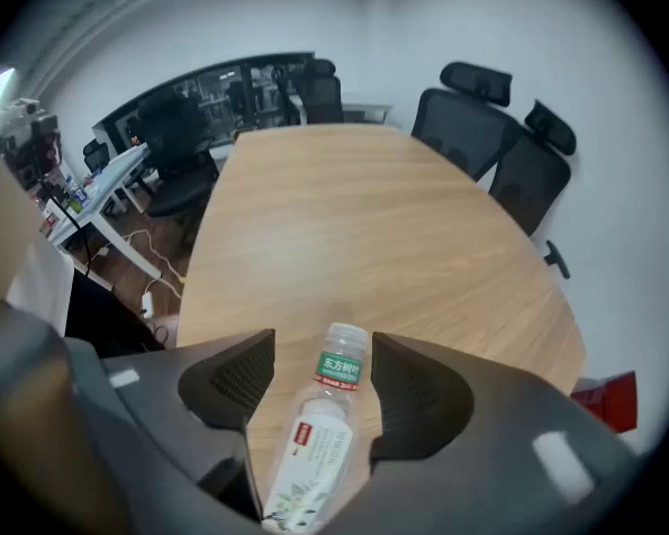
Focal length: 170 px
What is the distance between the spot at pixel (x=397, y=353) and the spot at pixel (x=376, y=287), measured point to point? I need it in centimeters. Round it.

It comes to 21 centimeters.

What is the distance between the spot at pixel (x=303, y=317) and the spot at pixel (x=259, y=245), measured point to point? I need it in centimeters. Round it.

It comes to 16 centimeters.

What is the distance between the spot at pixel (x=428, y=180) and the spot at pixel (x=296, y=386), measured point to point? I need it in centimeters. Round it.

It comes to 62 centimeters.

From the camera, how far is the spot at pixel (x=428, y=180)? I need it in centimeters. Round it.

Roughly 47 centimeters.

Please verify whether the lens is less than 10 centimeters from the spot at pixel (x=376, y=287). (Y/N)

N

